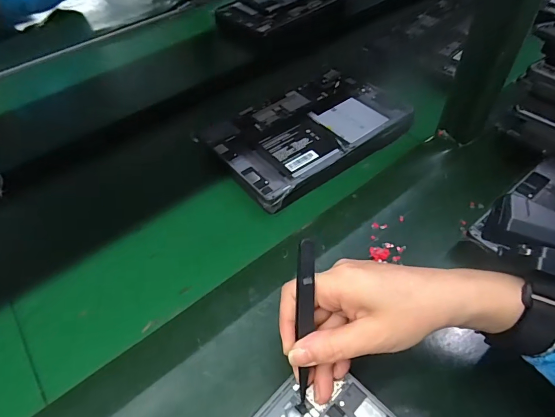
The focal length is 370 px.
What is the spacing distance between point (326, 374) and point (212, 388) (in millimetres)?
112

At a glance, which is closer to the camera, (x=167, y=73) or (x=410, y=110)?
(x=410, y=110)

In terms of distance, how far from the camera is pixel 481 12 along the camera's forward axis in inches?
14.80

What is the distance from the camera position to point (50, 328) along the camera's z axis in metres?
0.365

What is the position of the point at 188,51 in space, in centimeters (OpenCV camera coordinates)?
(-22.2, -39.2, 93.5)

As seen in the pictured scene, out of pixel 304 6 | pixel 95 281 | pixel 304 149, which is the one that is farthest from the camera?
pixel 304 6

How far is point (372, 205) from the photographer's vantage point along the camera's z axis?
424 mm

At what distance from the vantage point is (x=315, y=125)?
0.503 m

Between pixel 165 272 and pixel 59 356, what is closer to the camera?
pixel 59 356

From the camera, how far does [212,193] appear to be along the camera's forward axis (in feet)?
1.526

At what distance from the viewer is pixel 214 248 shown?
432 millimetres

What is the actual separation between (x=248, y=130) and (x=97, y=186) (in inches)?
10.44

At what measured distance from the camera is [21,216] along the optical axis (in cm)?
50.8

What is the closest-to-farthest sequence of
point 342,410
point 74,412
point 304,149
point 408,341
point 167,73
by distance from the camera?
point 408,341 → point 342,410 → point 74,412 → point 304,149 → point 167,73

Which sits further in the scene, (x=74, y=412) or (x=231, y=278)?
(x=231, y=278)

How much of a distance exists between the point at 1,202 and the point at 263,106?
0.372 m

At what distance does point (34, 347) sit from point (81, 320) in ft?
0.143

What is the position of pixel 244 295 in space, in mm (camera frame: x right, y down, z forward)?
(-32, 84, 361)

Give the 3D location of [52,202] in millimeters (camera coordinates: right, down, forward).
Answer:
(-324, -8, 537)

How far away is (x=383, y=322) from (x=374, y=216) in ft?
0.673

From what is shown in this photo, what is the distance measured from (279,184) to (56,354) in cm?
27.8

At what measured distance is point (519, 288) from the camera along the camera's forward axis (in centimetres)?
22.9

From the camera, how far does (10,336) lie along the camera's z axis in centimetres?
35.8
